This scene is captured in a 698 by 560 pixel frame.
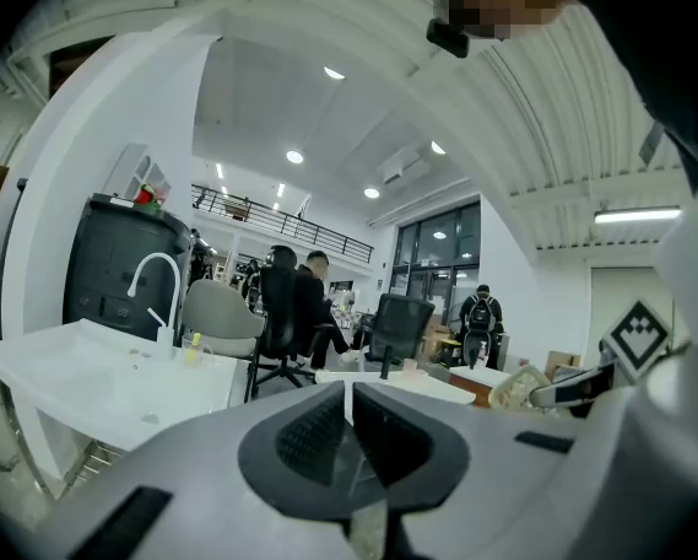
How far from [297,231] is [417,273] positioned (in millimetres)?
4509

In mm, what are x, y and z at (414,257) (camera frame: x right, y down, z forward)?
(2275, -810, 6288)

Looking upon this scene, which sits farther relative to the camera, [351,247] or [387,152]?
[351,247]

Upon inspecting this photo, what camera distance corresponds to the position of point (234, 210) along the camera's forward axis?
226.44 inches

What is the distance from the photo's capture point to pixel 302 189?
671.9cm

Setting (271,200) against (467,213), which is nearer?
(467,213)

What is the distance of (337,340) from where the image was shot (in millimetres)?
1801

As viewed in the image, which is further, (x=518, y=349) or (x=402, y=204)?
(x=402, y=204)

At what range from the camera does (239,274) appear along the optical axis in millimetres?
5707

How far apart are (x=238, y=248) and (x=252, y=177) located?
2.798m

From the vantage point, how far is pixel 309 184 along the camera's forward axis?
6489mm

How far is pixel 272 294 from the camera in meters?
1.356

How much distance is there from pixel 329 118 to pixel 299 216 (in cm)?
353.0

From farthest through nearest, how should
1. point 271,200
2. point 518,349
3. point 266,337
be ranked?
point 271,200 → point 518,349 → point 266,337

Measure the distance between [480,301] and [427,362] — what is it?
2.251 meters

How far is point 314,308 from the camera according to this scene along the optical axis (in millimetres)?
1357

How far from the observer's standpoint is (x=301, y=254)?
648.6 cm

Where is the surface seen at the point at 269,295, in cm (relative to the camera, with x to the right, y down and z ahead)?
(-62.3, 11.6, 137.8)

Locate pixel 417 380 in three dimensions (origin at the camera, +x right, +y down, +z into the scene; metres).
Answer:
(0.388, 0.560, 0.923)

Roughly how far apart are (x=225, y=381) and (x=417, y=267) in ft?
20.201

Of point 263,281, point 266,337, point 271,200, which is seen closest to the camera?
point 266,337

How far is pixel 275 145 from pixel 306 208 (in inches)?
96.46

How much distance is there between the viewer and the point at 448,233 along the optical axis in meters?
5.349
